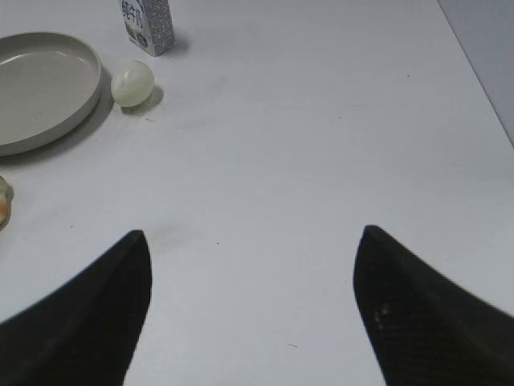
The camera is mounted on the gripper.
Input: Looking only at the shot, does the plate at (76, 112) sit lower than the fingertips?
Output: No.
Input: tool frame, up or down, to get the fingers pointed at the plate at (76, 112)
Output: Down.
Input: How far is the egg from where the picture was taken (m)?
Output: About 0.451 m.
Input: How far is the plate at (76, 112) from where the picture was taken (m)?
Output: About 0.444 m.
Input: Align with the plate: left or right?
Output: Left.
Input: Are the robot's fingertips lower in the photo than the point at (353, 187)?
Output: Yes.
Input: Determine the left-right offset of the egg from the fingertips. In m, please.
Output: 0.132 m to the left.
